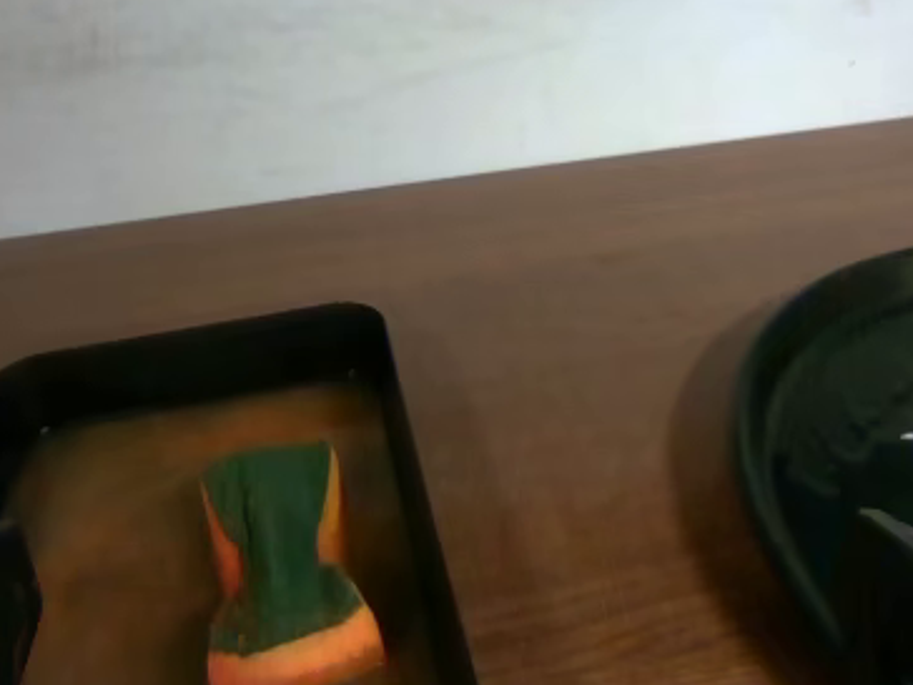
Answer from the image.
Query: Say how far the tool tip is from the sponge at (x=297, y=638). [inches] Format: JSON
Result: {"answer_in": 7.2}
